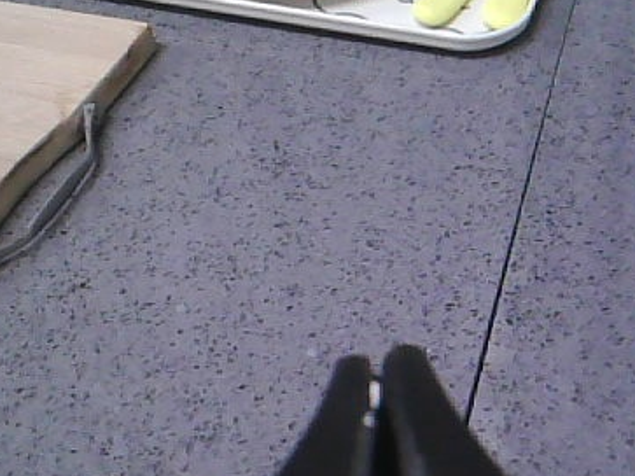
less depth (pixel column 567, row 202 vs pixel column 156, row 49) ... pixel column 567, row 202
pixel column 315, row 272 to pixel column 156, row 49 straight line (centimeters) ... 18.8
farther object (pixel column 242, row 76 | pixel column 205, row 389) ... pixel column 242, row 76
